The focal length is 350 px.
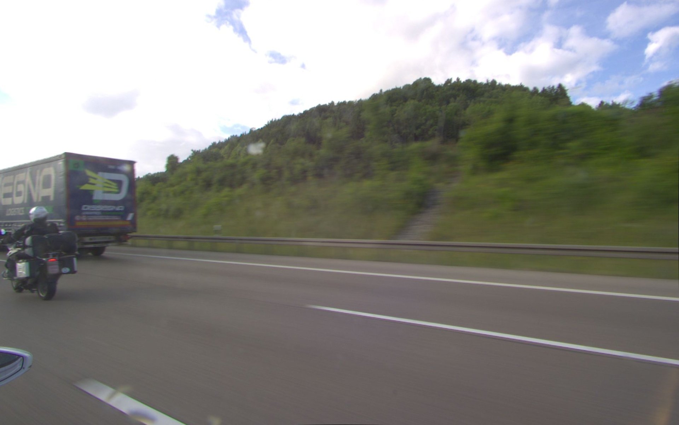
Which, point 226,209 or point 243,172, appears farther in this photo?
point 243,172

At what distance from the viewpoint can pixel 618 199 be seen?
15723 millimetres

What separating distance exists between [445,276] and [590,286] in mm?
3270

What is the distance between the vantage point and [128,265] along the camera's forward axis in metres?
12.4

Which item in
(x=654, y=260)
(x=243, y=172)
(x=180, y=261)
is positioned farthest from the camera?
(x=243, y=172)

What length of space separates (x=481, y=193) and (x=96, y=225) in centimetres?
1724

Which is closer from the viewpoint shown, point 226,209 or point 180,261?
point 180,261

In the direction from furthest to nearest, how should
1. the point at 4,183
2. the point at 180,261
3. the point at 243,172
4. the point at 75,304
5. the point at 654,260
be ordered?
the point at 243,172
the point at 4,183
the point at 180,261
the point at 654,260
the point at 75,304

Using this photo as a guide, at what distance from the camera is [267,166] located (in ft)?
121

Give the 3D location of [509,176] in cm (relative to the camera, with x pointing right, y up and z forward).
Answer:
(1066, 255, 2181)

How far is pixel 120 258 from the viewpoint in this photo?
1494cm

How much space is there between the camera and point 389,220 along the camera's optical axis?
2041cm

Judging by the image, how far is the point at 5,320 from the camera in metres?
5.42

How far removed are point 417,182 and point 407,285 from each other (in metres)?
15.1

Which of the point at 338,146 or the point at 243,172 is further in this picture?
the point at 243,172

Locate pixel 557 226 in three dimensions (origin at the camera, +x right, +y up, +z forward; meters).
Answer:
(9.54, -0.32, 15.23)

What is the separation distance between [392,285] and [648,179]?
1347 cm

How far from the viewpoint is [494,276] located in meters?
9.37

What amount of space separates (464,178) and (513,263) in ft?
38.4

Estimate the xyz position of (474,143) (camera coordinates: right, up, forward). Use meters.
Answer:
(9.10, 4.91, 23.58)

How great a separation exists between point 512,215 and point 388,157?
13773 millimetres

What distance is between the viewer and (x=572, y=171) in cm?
1825

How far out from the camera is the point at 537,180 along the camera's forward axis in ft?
65.1
